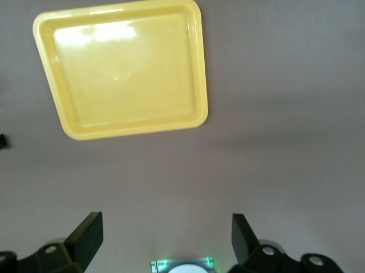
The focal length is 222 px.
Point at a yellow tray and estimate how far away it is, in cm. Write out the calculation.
Location: (123, 74)
Edge pixels: (46, 78), (203, 60)
Span in pixels = √((203 - 46)² + (78 - 60)²) = 158 px
Actual span ≈ 33.5 cm
Distance from the camera = focal length · actual span / span in pixels = 222 · 33.5 / 158 = 47.1 cm
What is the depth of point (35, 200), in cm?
59.5
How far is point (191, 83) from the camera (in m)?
0.51
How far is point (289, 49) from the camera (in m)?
0.48
